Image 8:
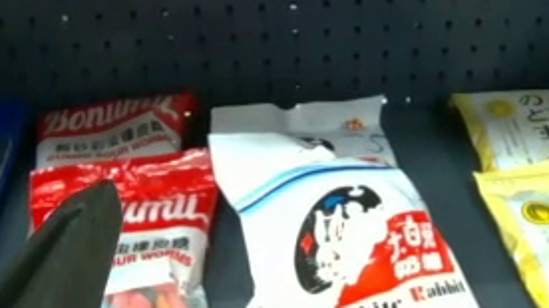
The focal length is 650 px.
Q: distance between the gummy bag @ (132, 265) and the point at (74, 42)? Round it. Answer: Approximately 19 cm.
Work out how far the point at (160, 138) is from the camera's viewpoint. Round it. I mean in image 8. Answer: Approximately 48 cm.
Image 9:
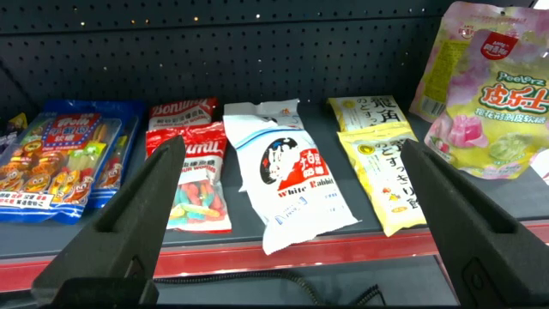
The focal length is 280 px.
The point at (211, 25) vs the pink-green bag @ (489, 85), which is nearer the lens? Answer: The pink-green bag @ (489, 85).
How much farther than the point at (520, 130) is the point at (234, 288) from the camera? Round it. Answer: Approximately 31 cm.
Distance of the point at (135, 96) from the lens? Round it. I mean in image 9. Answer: Approximately 50 cm.
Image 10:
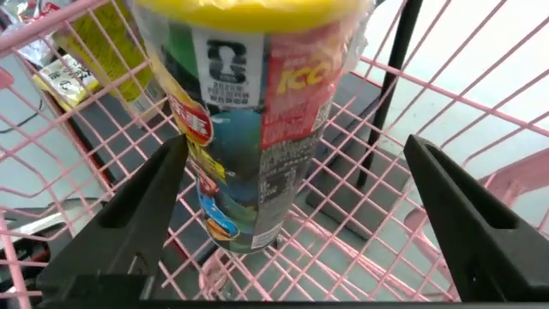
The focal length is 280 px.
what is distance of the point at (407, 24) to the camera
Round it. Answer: Approximately 44 cm.
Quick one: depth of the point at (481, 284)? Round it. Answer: Approximately 8 cm.
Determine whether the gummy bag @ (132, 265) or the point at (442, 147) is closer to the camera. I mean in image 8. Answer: The gummy bag @ (132, 265).
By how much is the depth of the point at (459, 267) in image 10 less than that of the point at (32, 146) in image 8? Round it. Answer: 44 cm.
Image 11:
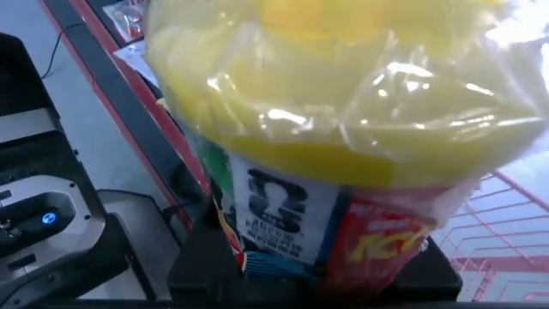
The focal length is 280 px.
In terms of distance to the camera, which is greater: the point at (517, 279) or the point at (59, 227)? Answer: The point at (517, 279).
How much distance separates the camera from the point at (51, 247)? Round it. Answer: Approximately 37 cm.
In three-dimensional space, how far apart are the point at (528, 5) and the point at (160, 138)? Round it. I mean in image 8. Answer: Approximately 29 cm.
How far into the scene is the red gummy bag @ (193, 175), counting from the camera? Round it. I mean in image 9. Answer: Approximately 38 cm.
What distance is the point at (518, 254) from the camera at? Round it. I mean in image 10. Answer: Approximately 7 cm.
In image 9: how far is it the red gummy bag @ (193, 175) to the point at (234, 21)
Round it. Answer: Approximately 24 cm.
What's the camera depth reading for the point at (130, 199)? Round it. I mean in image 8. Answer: Approximately 43 cm.
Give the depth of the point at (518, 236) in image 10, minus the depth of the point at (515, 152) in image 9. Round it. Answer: -33 cm.
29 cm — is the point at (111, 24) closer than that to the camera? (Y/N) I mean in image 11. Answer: N.
